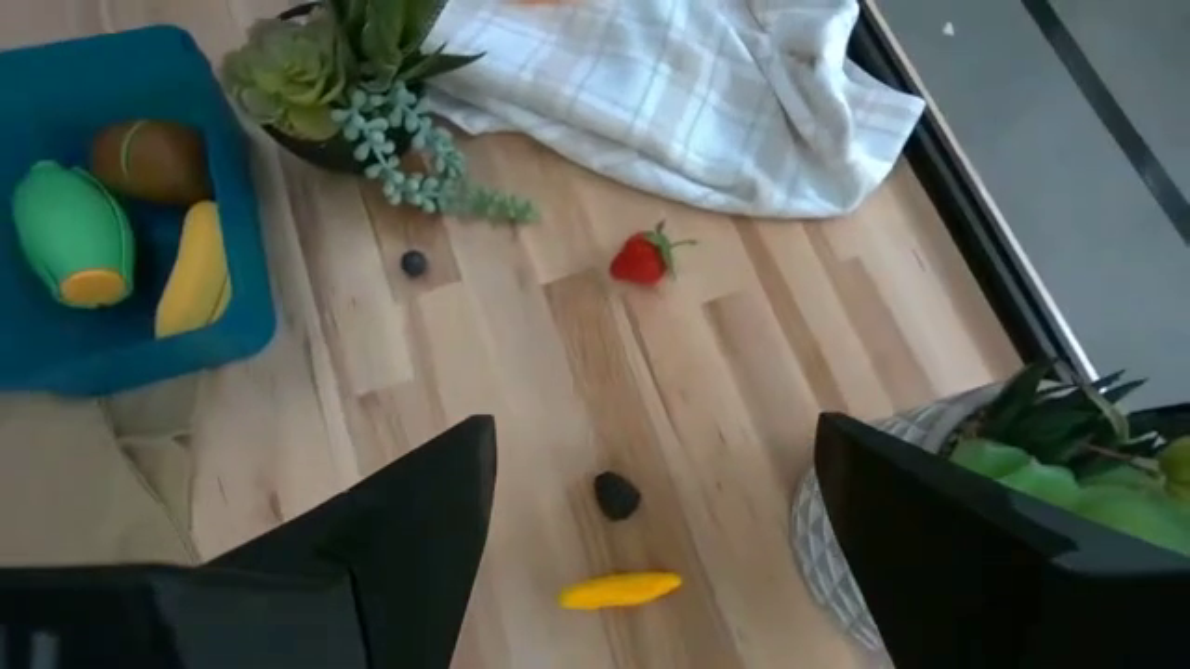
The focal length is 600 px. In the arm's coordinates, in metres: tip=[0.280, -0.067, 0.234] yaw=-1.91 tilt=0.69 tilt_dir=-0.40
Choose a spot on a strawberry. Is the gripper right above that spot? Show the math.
Strawberry: pixel (640, 259)
Going straight down, the gripper lands at: (603, 512)
Gap right in the picture: about 0.020 m
Gap up in the picture: about 0.146 m
Picture right, in the arm's axes = (cos(yaw), sin(yaw)) = (cos(-1.91), sin(-1.91)) = (-0.333, -0.943)
Picture up, in the arm's axes = (-sin(yaw), cos(yaw)) = (0.943, -0.333)
Move = gap right * picture right + gap up * picture up = 0.020 * (-0.333, -0.943) + 0.146 * (0.943, -0.333) = (0.131, -0.067) m
Goal = tip + move = (0.280, -0.067) + (0.131, -0.067) = (0.411, -0.134) m
Length of the move = sqrt(0.131^2 + (-0.067)^2) = 0.147 m
Lined up (within 0.02 m)? 0.147 >= 0.02, so no
